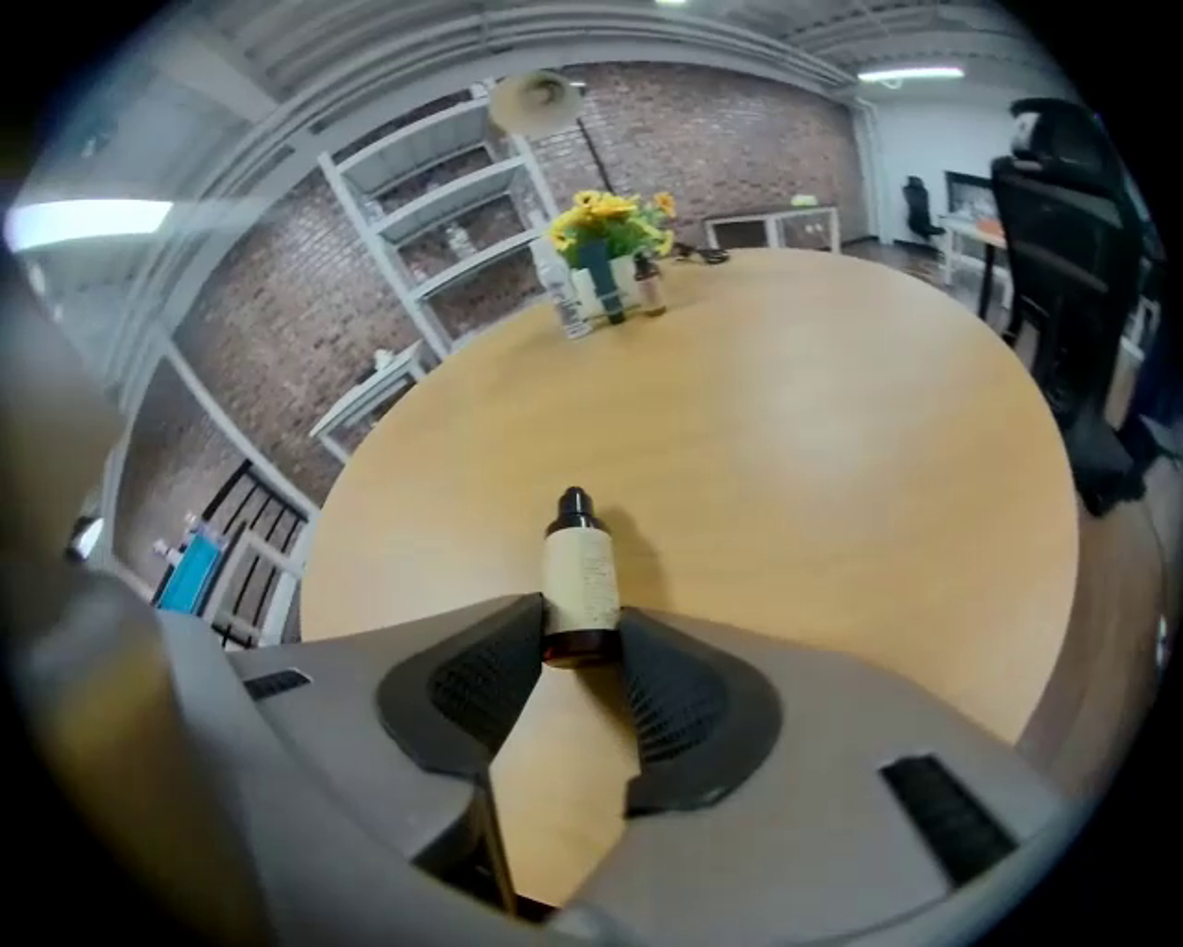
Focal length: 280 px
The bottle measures 0.03m across.
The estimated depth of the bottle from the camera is 0.11m.
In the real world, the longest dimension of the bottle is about 0.07m.
